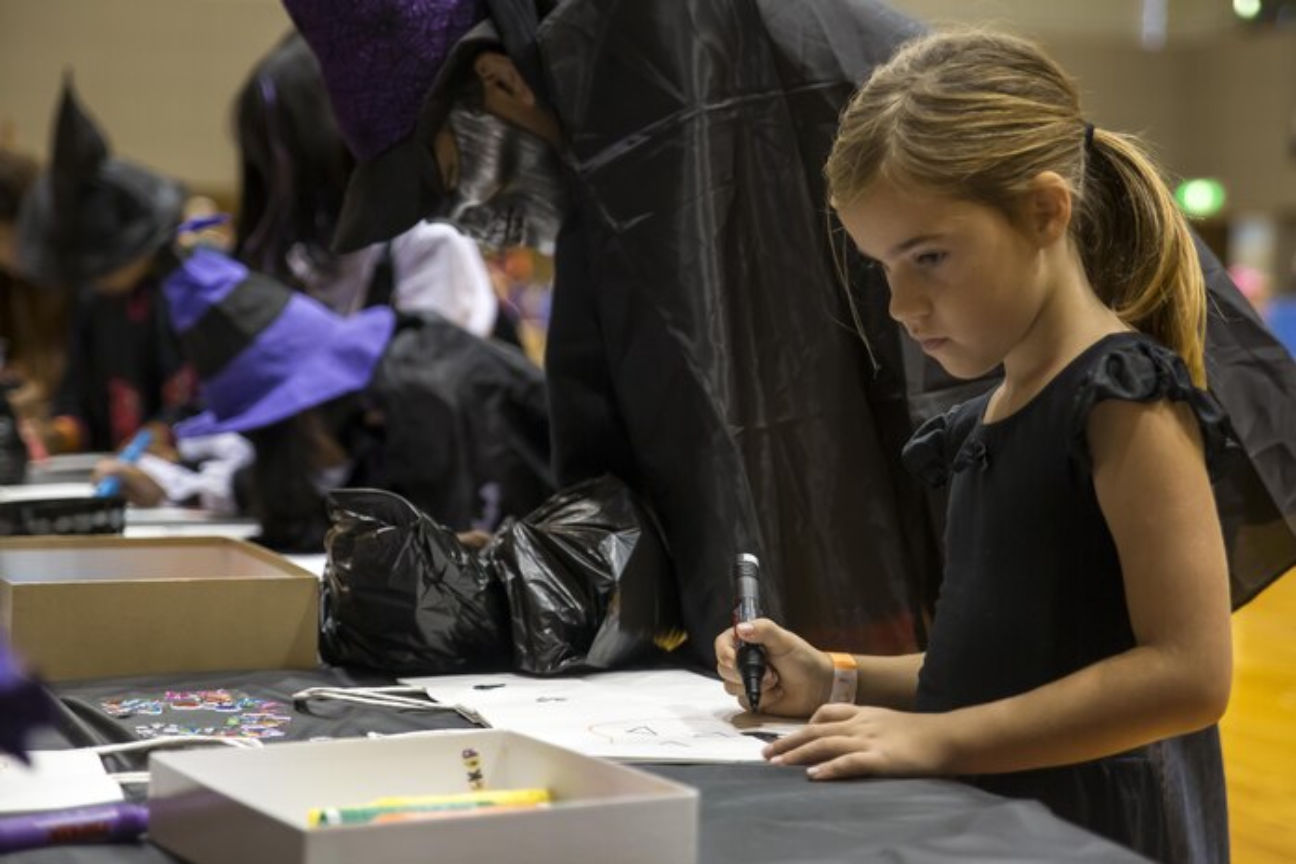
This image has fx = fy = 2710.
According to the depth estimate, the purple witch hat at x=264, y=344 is 11.5ft from the camera.
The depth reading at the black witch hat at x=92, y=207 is 15.4ft.
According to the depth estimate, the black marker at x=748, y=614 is 7.5ft from the camera.
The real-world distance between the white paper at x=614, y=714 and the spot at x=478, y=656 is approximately 0.9ft.
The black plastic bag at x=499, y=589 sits 8.4ft from the camera.
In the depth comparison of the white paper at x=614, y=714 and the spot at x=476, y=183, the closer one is the white paper at x=614, y=714.
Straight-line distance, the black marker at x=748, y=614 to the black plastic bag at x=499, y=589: 1.1ft.
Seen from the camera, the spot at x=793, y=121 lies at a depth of 8.5ft.
